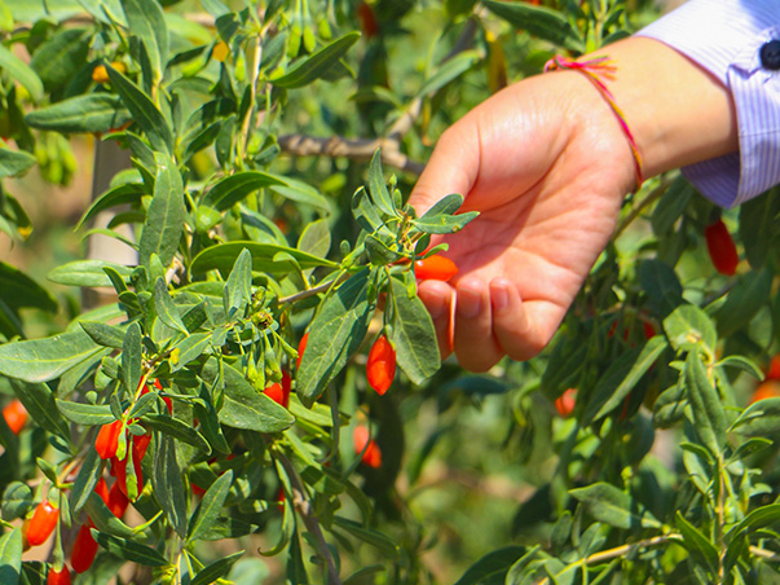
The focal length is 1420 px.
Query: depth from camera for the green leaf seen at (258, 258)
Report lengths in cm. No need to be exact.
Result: About 50 cm from the camera.
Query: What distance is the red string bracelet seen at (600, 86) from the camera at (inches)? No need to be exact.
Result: It's 23 in away.
